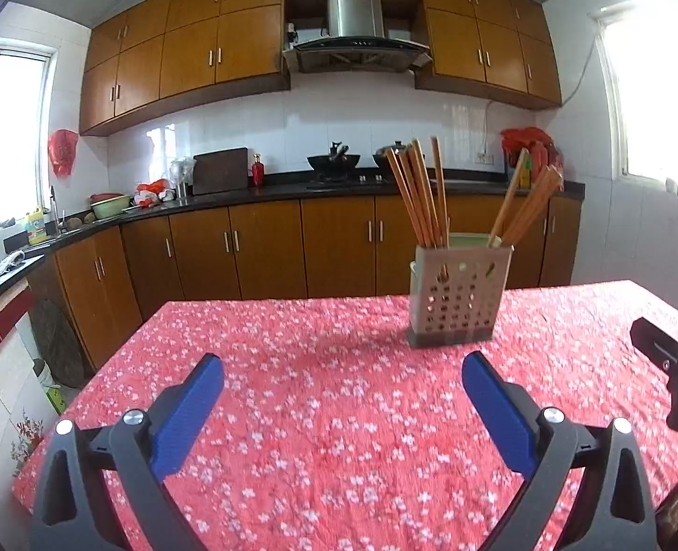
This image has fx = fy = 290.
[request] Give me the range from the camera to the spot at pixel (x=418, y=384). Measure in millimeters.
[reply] 306 mm
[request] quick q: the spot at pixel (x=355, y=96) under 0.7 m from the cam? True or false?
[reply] False
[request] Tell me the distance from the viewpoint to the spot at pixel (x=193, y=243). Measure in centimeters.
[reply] 142.6 cm
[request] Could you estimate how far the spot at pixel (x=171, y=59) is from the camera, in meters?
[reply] 1.197 m
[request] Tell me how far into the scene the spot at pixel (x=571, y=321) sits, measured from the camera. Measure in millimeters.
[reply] 388 mm
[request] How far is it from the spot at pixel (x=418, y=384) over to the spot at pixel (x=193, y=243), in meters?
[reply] 1.457 m
